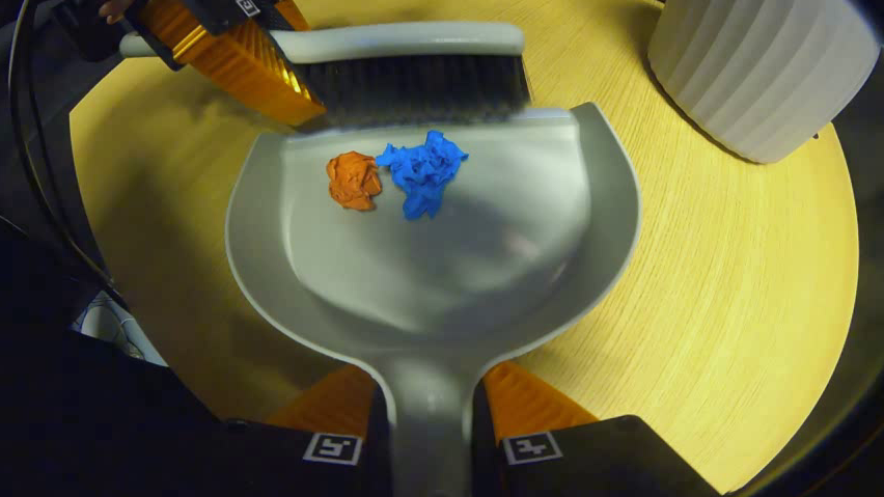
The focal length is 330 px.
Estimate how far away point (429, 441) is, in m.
0.078
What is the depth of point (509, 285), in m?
0.143
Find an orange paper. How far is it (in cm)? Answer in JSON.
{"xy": [353, 181], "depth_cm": 16.6}
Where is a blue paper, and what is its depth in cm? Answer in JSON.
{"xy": [422, 168], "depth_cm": 16.5}
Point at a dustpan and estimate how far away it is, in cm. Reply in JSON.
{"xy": [427, 272], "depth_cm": 15.0}
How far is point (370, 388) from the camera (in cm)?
9.9
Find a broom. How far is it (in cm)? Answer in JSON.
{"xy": [407, 70], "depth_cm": 15.4}
